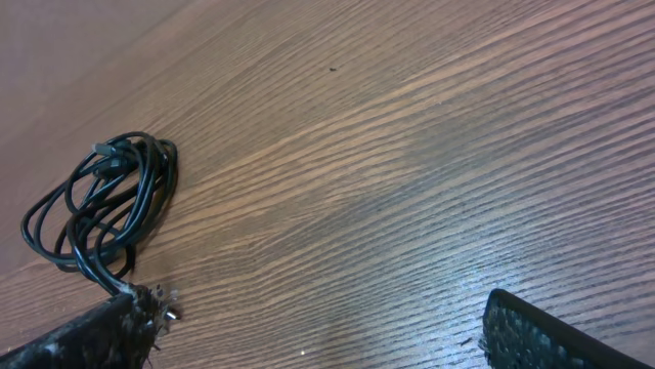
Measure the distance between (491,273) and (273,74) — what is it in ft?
0.761

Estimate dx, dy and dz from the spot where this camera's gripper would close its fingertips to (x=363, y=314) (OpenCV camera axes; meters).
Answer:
(0.019, 0.027, 0.061)

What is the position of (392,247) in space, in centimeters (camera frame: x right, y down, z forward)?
(3.4, 3.2, 16.4)

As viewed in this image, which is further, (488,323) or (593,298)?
(593,298)

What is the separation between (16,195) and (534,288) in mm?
592

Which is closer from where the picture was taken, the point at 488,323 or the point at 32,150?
the point at 488,323

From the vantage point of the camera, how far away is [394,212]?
0.173 m

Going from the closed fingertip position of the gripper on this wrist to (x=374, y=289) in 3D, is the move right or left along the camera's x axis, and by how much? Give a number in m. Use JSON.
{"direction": "right", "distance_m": 0.024}

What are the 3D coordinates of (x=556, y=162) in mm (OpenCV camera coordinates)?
(104, -9, 148)

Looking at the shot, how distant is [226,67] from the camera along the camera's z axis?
0.339 m

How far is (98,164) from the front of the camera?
0.315 m

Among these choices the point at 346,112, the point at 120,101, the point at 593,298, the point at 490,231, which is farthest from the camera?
the point at 120,101

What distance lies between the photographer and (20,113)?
2.054 ft

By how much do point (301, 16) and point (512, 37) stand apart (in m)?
0.197

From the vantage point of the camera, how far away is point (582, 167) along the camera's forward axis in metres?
0.142

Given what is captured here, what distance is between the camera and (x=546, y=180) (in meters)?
0.146

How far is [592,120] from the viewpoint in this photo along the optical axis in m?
0.149

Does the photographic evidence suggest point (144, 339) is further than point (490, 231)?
No

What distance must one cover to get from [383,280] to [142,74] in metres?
0.442

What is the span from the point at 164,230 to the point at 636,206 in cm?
27.9

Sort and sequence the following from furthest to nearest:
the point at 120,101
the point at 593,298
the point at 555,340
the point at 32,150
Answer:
the point at 32,150, the point at 120,101, the point at 593,298, the point at 555,340

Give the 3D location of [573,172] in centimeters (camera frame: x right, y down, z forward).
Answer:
(10.8, -0.4, 14.2)

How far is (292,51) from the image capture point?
0.295 metres

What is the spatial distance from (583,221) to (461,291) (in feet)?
0.184

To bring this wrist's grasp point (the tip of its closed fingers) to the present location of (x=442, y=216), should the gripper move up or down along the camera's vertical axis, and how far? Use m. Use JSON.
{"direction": "up", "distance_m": 0.019}

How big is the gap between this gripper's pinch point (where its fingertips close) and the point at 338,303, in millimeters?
74

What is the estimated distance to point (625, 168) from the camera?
0.134 m
